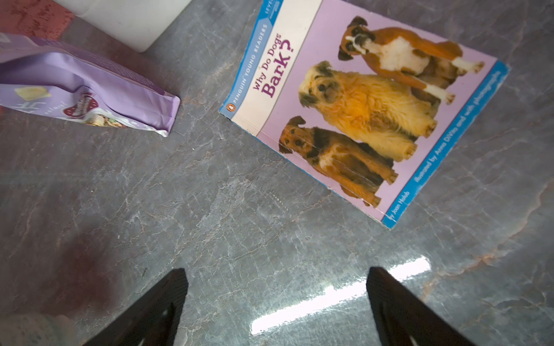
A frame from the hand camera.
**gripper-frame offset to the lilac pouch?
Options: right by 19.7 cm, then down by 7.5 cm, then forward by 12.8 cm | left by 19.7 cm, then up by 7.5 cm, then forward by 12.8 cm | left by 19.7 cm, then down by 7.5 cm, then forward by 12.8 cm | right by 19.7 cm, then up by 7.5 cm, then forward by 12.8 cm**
left by 19.7 cm, then up by 7.5 cm, then forward by 12.8 cm

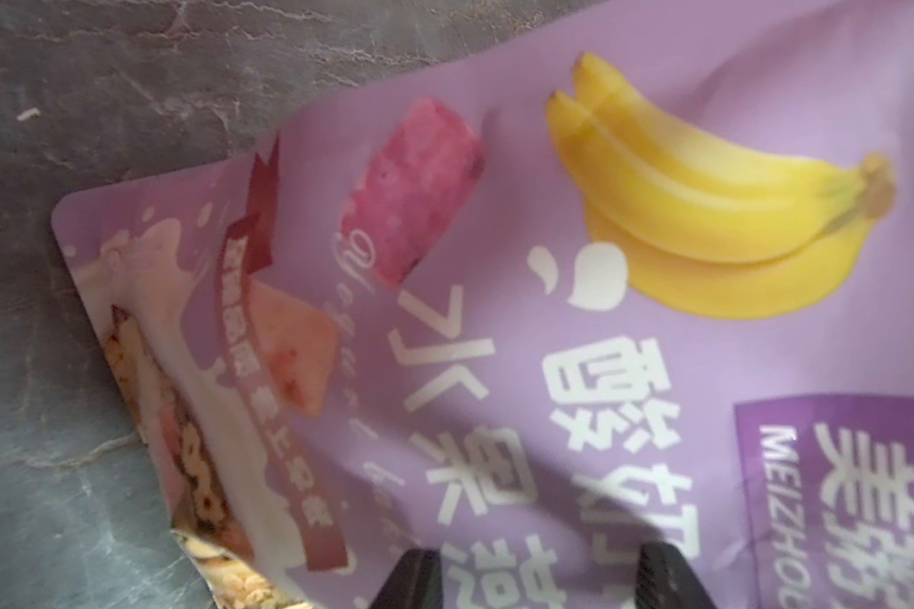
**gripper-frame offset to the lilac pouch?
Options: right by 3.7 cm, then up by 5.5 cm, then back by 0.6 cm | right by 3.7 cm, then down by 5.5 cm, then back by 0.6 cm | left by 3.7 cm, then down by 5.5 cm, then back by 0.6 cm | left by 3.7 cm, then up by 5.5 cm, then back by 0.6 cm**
right by 3.7 cm, then up by 5.5 cm, then back by 0.6 cm

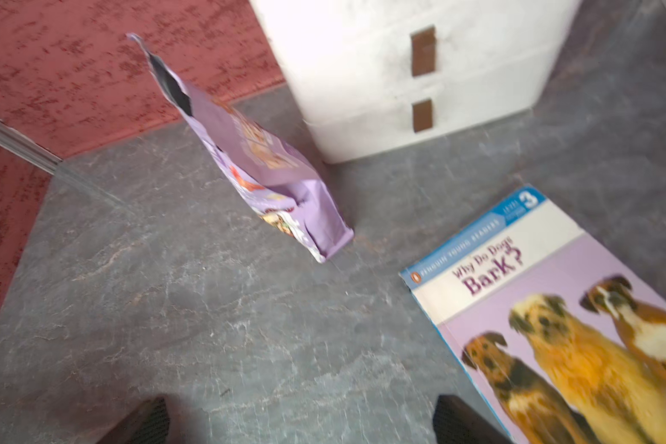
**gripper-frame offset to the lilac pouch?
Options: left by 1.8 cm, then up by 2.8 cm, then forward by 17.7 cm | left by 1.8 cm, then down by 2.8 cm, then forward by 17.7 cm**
left by 1.8 cm, then up by 2.8 cm, then forward by 17.7 cm

